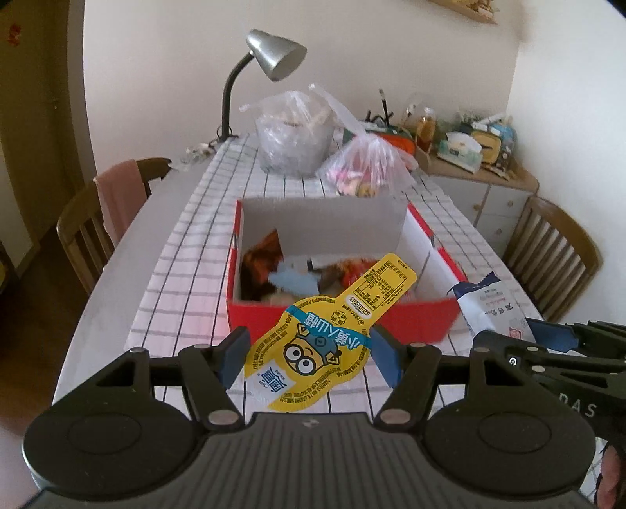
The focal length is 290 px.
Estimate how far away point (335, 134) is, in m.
0.735
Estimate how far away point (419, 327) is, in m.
0.325
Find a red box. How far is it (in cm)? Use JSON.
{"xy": [342, 227], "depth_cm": 46.9}
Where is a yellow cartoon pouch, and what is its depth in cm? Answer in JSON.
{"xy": [318, 345], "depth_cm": 14.3}
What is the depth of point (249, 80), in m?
0.883
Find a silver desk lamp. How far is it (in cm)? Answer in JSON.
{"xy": [279, 57], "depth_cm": 61.5}
